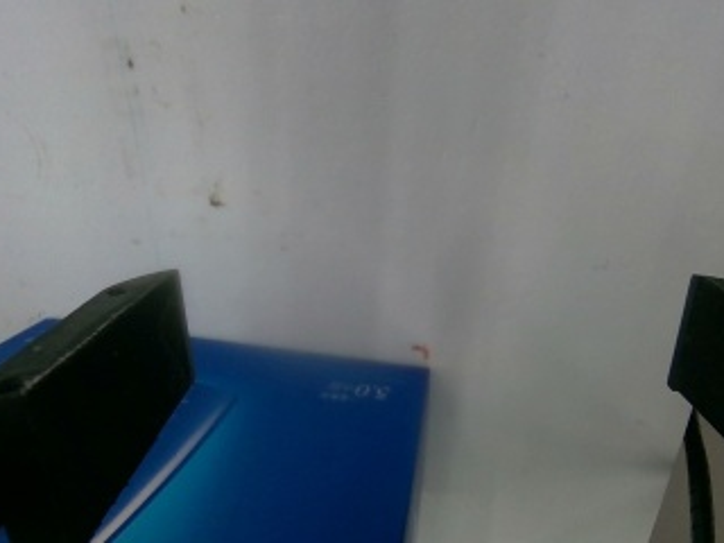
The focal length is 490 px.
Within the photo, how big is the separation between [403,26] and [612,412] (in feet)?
0.73

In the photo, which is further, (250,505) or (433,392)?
(433,392)

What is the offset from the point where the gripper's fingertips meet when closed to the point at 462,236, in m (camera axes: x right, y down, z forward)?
(0.036, -0.025, 0.127)

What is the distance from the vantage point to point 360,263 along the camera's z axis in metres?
0.26

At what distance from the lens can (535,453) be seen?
28.1 cm

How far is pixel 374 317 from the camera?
10.54 inches

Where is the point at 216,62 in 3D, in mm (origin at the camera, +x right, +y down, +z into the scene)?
(-68, -98, 232)

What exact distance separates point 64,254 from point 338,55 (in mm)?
201

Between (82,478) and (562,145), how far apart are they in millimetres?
212

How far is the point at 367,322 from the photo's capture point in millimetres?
270

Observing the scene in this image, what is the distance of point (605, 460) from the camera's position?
0.902ft

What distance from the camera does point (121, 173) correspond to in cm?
26.6

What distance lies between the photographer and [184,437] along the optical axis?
0.729 ft

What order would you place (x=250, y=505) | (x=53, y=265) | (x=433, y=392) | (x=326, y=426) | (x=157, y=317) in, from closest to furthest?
(x=157, y=317) → (x=250, y=505) → (x=326, y=426) → (x=433, y=392) → (x=53, y=265)

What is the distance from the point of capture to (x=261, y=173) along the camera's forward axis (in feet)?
0.82

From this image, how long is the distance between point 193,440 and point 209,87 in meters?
0.16

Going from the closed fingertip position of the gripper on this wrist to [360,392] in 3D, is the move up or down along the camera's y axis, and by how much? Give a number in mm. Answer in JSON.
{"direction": "down", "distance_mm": 55}

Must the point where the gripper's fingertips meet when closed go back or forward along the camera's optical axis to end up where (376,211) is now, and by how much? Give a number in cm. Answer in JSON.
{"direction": "forward", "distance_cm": 13.1}

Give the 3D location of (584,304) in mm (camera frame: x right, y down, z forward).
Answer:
(111, 16, 241)

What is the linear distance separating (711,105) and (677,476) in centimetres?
20.3

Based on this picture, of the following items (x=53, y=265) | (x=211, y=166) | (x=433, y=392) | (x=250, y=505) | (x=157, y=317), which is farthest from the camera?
(x=53, y=265)

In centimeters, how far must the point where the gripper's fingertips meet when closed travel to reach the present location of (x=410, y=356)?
16.5

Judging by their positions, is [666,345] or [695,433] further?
[695,433]

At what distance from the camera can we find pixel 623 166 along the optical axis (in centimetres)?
21.3

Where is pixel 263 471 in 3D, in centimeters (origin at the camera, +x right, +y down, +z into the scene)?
(-4.1, 8.4, 20.6)

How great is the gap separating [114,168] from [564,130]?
228 mm

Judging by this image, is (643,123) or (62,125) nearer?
(643,123)
